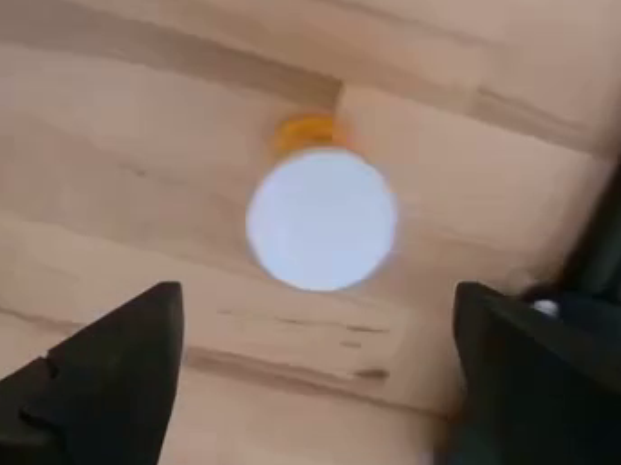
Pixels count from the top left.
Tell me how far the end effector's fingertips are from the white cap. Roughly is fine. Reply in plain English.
70 millimeters from the fingertips.
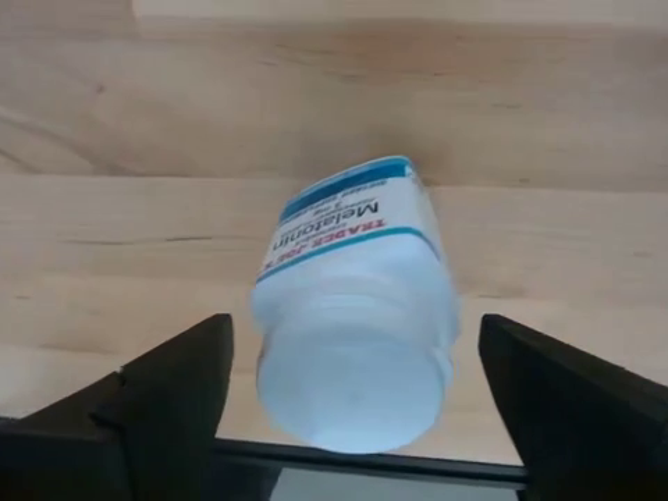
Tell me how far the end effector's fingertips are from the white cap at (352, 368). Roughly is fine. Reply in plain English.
25 millimeters from the fingertips.
